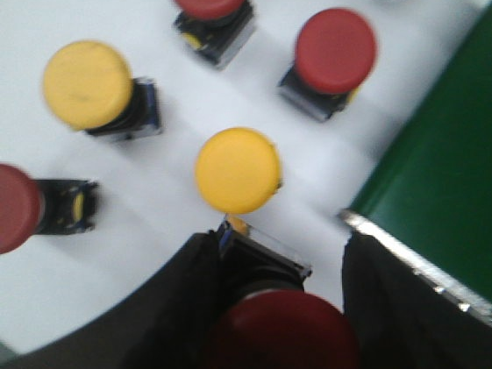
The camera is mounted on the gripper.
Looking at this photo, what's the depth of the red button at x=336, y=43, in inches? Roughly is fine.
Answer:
Maybe 8 in.
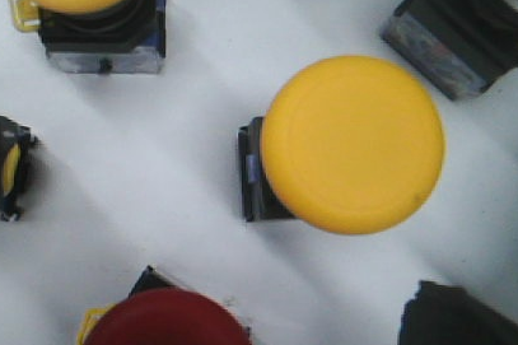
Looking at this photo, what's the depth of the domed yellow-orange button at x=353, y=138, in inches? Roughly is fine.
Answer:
Maybe 5 in.
